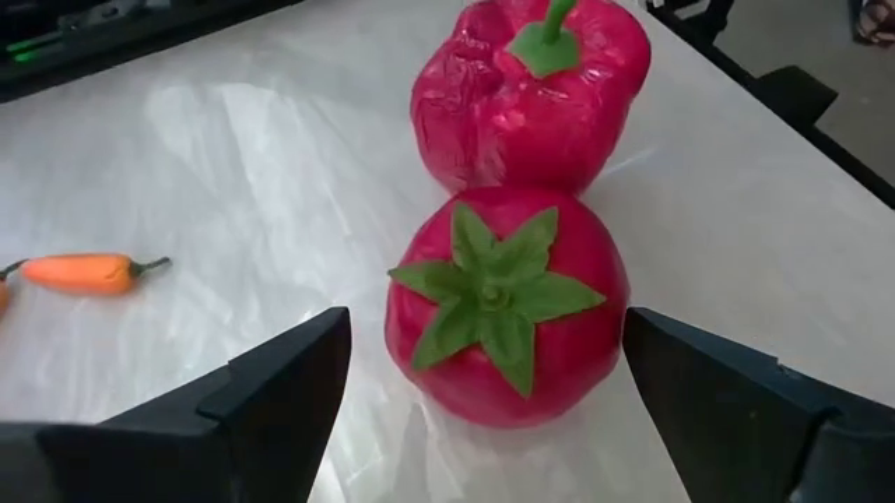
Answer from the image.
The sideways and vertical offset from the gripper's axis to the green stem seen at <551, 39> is 1.9cm to the right and 7.0cm up.
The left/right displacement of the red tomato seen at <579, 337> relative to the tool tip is 1.9cm to the right.
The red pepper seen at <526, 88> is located 6.8cm from the end effector's fingertips.
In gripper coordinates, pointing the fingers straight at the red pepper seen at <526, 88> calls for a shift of 1.0cm to the right and 5.6cm up.
